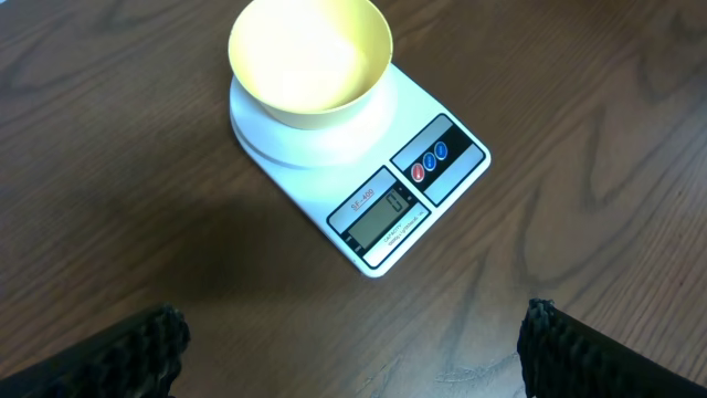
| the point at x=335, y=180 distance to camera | 290 millimeters |
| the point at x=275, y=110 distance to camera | 244 millimeters |
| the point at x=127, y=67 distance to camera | 349 millimeters |
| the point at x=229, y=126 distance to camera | 330 millimeters |
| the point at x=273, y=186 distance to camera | 311 millimeters |
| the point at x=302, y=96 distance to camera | 287 millimeters |
